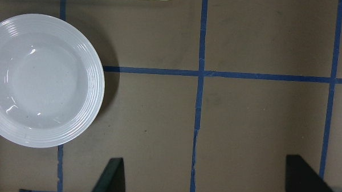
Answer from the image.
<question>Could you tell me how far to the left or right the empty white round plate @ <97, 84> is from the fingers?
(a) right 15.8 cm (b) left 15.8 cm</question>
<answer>b</answer>
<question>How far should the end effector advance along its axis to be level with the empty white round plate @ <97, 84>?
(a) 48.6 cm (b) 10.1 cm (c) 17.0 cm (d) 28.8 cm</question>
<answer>d</answer>
